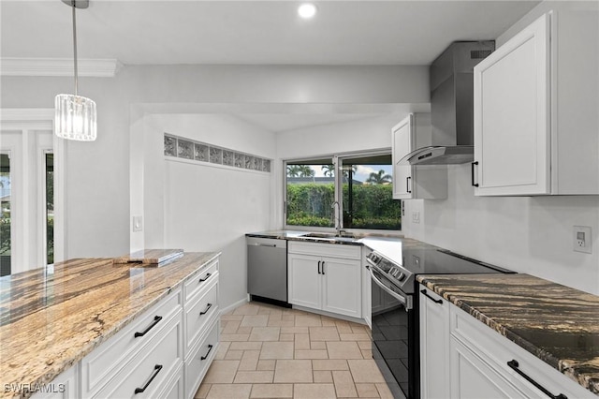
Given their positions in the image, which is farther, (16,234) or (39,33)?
(16,234)

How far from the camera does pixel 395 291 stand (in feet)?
6.57

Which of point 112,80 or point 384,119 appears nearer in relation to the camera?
point 112,80

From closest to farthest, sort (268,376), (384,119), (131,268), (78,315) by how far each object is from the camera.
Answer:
(78,315) → (131,268) → (268,376) → (384,119)

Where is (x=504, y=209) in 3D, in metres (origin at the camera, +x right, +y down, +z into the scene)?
(1.30, 0.06, 1.94)

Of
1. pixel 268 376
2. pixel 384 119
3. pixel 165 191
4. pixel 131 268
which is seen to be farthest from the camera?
pixel 384 119

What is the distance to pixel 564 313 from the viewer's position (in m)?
1.15

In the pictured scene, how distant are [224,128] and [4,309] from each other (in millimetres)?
2945

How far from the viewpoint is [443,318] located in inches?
60.4

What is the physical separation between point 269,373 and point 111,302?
63.5 inches

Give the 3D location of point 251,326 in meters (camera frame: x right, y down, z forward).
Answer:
(-0.53, 1.41, 3.37)

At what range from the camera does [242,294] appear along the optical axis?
13.5 feet

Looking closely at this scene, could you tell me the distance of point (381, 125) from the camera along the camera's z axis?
149 inches

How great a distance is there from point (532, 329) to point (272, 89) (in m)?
2.21

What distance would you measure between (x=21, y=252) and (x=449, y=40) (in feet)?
11.9

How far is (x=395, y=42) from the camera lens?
211 centimetres

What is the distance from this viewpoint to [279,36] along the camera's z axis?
6.71 feet

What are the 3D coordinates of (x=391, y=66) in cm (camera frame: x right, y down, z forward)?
(75, -109, 248)

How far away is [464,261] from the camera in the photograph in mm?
2176

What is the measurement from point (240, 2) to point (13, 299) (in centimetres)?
179

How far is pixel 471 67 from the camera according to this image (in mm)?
2092

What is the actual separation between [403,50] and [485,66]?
76cm

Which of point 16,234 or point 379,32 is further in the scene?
point 16,234
